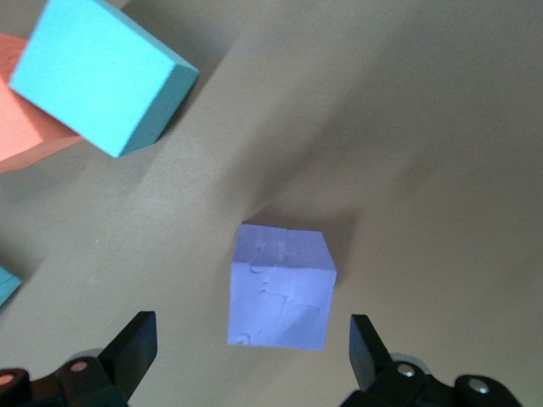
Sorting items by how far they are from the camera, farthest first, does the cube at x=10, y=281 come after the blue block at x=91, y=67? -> No
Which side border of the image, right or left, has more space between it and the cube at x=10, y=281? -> Right
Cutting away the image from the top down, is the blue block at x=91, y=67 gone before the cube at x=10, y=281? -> Yes
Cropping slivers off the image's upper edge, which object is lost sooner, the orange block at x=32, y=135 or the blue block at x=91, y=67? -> The blue block
